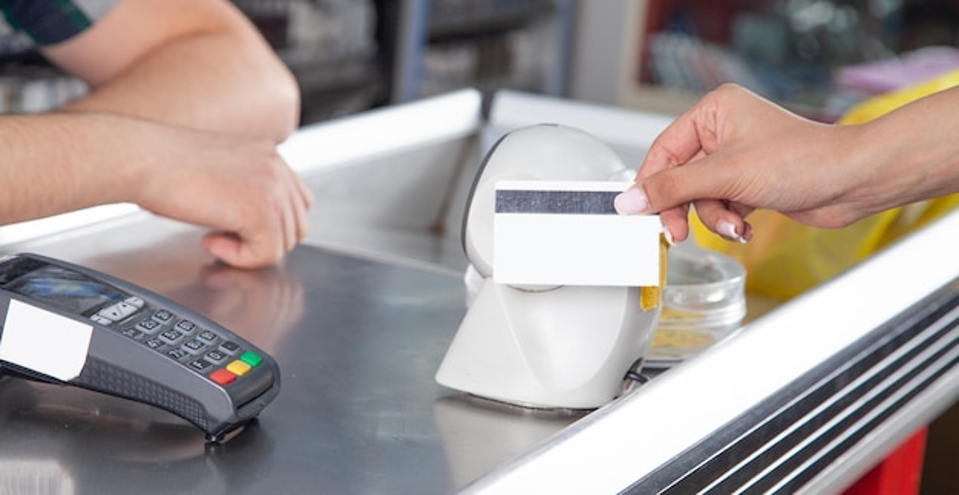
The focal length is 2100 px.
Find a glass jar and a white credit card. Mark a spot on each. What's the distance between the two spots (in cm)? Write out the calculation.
Glass jar: at (697, 304), depth ~ 124.1 cm
White credit card: at (572, 236), depth ~ 104.9 cm
Difference across the image ~ 9.1 cm
Depth difference = 124.1 - 104.9 = 19.2 cm
Straight-line distance = sqrt(difference across the image**2 + depth difference**2) = sqrt(9.1**2 + 19.2**2) = 21.2 cm
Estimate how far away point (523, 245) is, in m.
1.050
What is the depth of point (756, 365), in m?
1.152
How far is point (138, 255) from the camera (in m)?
1.303
